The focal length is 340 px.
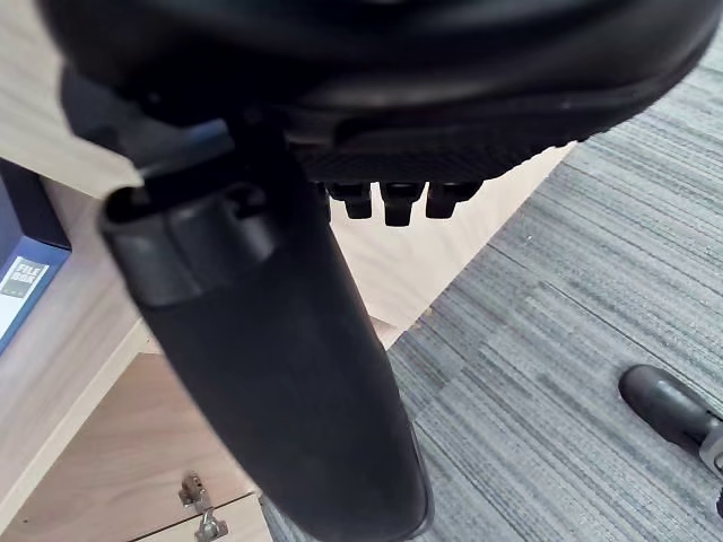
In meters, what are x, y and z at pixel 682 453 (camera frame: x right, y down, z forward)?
(0.414, 0.238, 0.441)

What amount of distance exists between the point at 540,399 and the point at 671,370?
0.174 m

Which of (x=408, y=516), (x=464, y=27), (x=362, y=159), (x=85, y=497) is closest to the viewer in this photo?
(x=464, y=27)

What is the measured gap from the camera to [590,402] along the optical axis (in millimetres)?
495

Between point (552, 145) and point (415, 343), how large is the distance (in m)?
0.583

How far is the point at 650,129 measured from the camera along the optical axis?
554mm

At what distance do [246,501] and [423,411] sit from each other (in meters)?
0.349

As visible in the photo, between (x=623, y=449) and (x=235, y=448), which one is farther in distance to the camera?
(x=623, y=449)

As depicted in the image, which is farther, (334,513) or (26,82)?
(26,82)

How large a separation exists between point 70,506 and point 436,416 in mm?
509

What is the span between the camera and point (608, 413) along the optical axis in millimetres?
484

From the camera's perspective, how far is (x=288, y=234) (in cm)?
5.5

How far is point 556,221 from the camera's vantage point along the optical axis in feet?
1.893

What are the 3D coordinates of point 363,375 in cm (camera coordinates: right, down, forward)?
(-0.1, 2.1, 6.9)

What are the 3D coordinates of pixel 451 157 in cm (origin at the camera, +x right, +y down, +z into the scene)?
(1.5, -2.2, 6.4)

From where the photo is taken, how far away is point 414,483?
85 mm

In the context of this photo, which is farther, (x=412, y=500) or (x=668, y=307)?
(x=668, y=307)

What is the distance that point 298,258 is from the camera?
2.24 inches

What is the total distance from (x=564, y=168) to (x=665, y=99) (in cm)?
18.6

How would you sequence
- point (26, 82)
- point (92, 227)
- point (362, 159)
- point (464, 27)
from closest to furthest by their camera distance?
point (464, 27), point (362, 159), point (26, 82), point (92, 227)

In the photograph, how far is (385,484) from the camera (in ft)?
0.254

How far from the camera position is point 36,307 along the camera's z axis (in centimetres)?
30.4

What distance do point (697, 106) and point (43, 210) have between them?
88.2 centimetres
